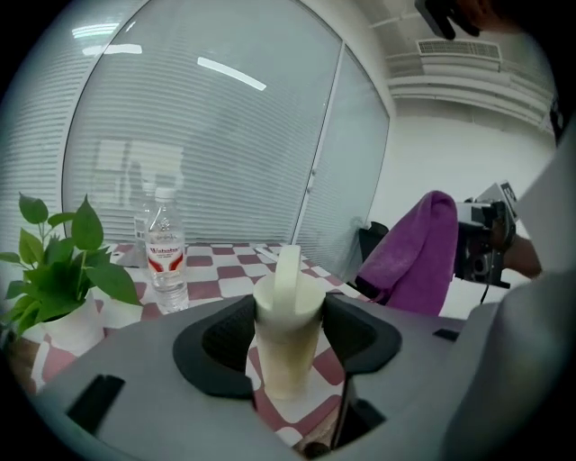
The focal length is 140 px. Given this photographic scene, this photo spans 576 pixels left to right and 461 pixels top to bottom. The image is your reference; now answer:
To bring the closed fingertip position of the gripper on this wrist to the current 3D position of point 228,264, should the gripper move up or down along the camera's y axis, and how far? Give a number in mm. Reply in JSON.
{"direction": "down", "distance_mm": 66}

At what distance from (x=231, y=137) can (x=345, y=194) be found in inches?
34.95

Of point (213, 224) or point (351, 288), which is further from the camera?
point (213, 224)

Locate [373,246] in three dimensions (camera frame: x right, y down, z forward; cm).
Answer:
(93.0, 19.9, 137.9)

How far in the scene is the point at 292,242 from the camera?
823 millimetres

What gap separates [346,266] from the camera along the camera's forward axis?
5.149 feet

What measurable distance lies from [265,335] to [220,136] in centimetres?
60.3

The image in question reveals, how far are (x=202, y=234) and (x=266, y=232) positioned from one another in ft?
1.02

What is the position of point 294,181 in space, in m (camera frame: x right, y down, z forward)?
(0.026, -0.253, 0.707)

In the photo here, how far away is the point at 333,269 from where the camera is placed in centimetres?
134.9

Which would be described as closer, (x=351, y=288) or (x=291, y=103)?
(x=351, y=288)

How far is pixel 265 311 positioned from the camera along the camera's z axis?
76mm

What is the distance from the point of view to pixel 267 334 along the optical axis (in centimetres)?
7.8

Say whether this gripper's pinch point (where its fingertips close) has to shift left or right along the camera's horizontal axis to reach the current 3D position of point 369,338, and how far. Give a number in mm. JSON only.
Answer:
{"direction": "right", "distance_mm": 28}

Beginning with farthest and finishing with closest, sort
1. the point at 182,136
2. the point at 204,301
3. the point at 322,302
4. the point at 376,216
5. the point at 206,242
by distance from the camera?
the point at 376,216 > the point at 206,242 > the point at 182,136 > the point at 204,301 > the point at 322,302

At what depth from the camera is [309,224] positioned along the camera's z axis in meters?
0.87

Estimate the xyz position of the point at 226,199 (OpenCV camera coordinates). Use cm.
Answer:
(-26.4, -12.1, 52.8)

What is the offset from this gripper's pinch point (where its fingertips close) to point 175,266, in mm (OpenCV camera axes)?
(-183, 4, 59)

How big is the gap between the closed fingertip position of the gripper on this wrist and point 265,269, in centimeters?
36.9

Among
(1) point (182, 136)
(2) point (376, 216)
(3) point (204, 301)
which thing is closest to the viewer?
(3) point (204, 301)

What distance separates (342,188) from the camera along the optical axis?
981 millimetres

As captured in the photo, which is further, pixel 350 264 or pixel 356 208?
pixel 350 264

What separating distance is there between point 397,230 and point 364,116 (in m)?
1.34

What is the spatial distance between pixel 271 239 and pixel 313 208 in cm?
33.3

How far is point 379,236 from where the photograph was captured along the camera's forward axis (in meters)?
1.42

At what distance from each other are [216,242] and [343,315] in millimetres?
598

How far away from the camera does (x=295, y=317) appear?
73 mm
